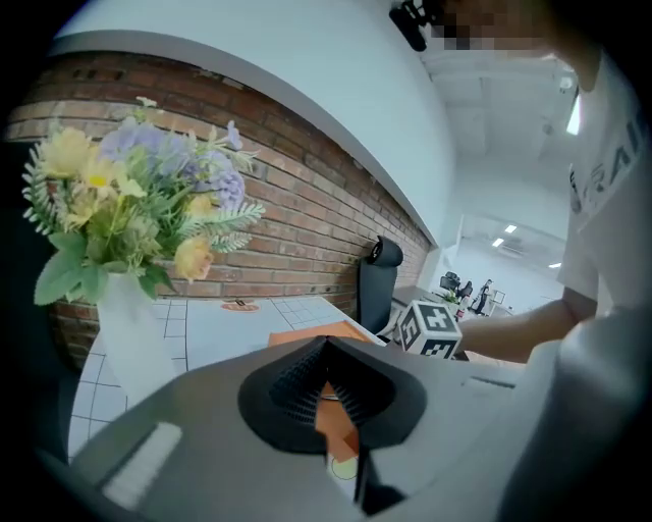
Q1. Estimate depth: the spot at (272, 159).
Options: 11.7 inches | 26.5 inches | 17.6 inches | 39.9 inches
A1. 17.6 inches

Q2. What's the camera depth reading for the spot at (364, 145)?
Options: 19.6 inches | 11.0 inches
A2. 19.6 inches

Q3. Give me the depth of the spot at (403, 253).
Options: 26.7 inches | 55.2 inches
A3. 55.2 inches

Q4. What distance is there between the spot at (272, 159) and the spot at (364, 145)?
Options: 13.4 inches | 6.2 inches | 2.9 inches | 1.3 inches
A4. 13.4 inches

